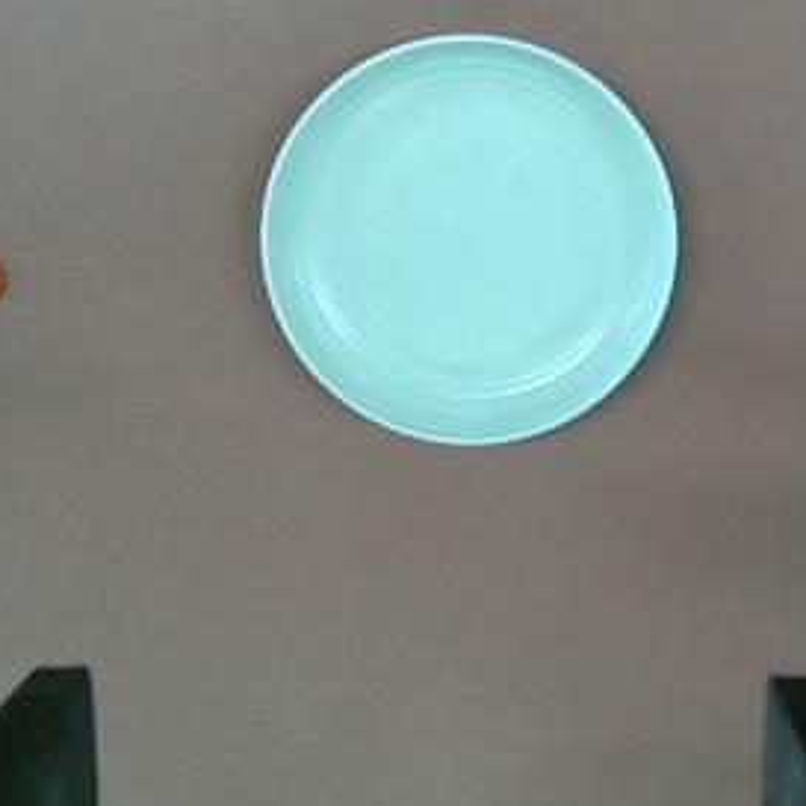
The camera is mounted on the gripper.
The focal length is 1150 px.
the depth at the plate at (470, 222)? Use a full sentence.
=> The plate at (470, 222) has a depth from the camera of 56.4 cm.
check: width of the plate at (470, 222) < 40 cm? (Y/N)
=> Y
